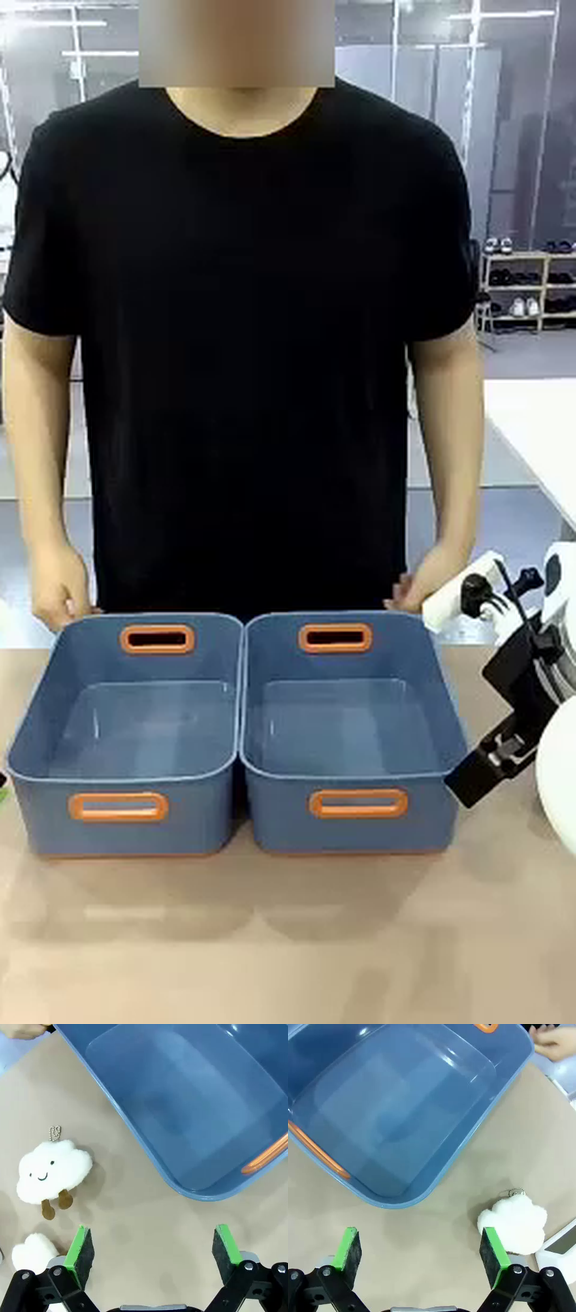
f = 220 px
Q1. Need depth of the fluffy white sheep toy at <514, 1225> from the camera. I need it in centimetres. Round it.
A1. approximately 24 cm

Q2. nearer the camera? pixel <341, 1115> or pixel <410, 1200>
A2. pixel <410, 1200>

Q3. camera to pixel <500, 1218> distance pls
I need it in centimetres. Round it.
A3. approximately 24 cm

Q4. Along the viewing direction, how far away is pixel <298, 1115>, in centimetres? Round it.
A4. approximately 23 cm

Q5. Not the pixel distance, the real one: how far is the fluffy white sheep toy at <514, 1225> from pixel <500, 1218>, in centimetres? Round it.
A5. approximately 2 cm

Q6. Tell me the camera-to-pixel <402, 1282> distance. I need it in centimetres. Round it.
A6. approximately 23 cm

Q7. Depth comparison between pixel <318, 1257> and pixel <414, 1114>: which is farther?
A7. pixel <414, 1114>

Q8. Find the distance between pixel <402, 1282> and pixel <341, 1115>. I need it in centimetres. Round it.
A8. approximately 21 cm

